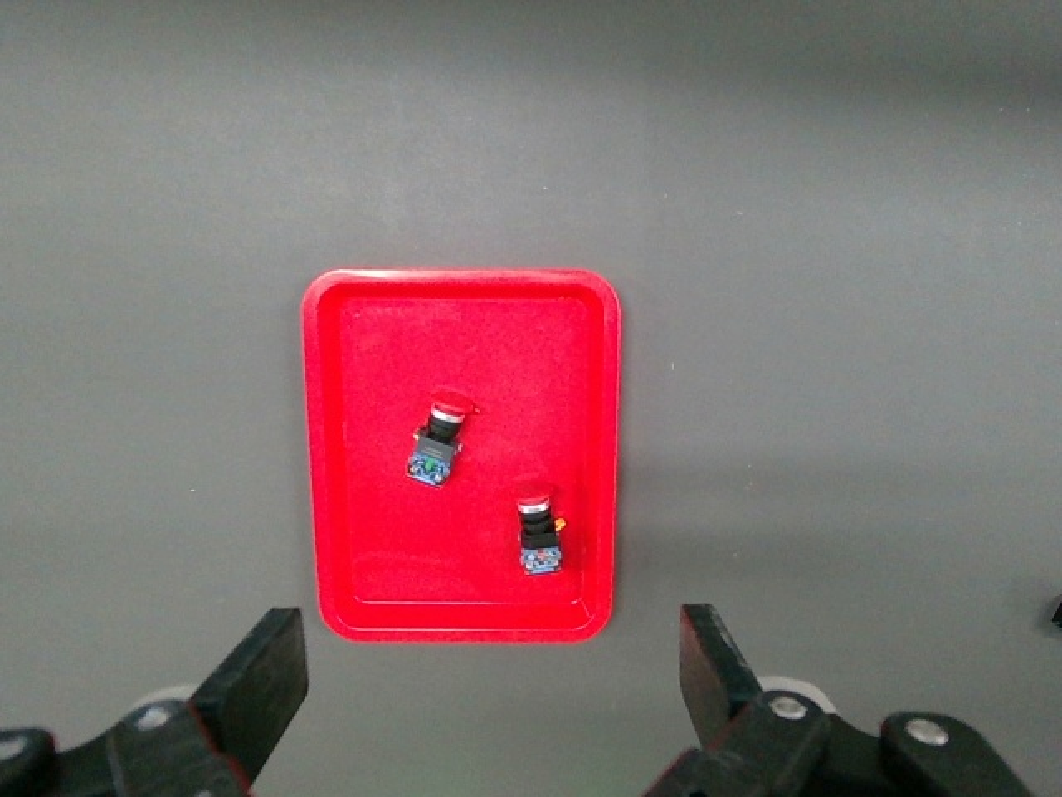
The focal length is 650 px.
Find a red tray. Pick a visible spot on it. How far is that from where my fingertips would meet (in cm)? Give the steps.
Where the fingertips would meet: at (495, 648), depth ≈ 16.4 cm
Red tray: at (418, 560), depth ≈ 59.8 cm
Forward = object depth − fingertip depth = 59.8 − 16.4 = 43.4 cm
Right of the fingertips ≈ -9.9 cm
Down from the fingertips ≈ 8.2 cm
Straight-line distance = √(forward² + right² + down²) = √(43.4² + (-9.9)² + 8.2²) = 45.3 cm
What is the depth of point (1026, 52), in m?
0.526
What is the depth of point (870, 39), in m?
0.523
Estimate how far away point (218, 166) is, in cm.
53.6
